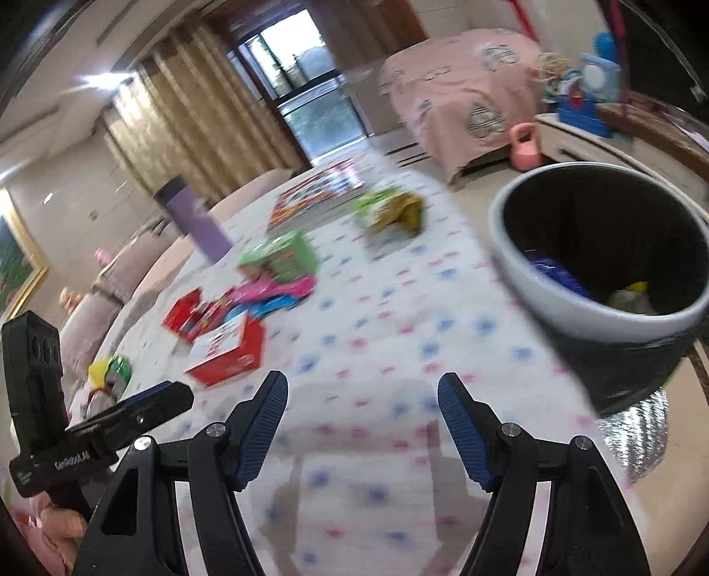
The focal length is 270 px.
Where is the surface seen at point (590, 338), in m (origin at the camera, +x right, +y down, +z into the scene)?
(0.123, 0.018, 0.106)

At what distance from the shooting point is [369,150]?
1.838 feet

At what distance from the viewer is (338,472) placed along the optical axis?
134 mm

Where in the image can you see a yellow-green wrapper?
[111, 369]

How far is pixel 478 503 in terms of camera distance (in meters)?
0.094

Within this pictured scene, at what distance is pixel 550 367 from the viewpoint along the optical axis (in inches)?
4.73

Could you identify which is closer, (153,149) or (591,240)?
(591,240)

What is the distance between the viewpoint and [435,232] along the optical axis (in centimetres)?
24.2

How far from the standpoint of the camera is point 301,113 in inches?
115.63

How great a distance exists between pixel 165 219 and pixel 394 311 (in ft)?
9.853

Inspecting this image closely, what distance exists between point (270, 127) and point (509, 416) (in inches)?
93.47

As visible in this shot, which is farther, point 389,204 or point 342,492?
point 389,204

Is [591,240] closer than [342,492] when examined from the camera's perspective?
No

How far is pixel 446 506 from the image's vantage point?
0.100m

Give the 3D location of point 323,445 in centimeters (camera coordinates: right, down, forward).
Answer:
(-2.2, 8.6, 14.9)

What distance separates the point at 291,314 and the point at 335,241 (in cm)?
11.0

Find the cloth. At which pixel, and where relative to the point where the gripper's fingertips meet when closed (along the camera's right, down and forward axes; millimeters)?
(376,354), offset (10, -2, 56)

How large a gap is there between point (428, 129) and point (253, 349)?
1397mm

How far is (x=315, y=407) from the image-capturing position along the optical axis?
17.3 cm
